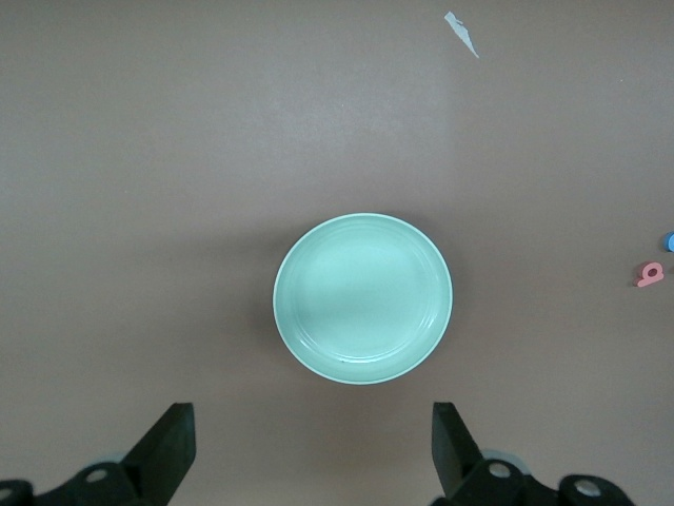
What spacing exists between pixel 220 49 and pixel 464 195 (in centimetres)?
30.0

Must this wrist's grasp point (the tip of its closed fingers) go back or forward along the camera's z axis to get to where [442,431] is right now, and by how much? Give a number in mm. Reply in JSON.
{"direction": "back", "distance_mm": 32}

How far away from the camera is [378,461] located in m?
0.522

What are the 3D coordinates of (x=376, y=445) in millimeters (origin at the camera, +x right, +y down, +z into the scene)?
(46, 238, 516)

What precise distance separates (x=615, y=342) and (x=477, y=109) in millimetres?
335

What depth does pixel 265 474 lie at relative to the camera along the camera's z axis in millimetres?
517

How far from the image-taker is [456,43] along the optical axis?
0.422 m

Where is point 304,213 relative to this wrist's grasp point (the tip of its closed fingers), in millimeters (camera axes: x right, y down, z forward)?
(-29, -111, 287)

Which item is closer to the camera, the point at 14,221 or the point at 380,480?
the point at 14,221

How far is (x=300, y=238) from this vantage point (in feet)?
1.498

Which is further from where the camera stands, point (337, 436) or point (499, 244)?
point (337, 436)

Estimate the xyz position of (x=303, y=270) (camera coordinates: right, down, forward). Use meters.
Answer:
(-0.041, 0.014, 0.458)

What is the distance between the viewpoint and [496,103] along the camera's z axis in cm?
43.6

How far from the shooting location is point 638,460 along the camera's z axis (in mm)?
542

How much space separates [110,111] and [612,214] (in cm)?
56.5

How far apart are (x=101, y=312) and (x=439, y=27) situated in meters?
0.481

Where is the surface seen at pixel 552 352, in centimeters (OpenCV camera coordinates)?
(26.3, 11.8, 50.2)

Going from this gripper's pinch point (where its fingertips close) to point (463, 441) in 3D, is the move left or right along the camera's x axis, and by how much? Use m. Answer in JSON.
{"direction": "right", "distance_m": 0.047}

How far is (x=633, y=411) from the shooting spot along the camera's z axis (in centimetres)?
52.6

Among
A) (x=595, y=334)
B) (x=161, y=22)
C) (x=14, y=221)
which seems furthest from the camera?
(x=595, y=334)

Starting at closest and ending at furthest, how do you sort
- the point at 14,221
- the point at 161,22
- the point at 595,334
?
the point at 161,22 < the point at 14,221 < the point at 595,334

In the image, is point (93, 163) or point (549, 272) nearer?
point (93, 163)

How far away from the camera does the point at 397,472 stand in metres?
0.527

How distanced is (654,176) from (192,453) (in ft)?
1.784

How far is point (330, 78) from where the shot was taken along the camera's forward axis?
1.386ft

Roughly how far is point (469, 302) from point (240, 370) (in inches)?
11.16

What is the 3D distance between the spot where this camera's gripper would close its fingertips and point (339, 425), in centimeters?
37.4
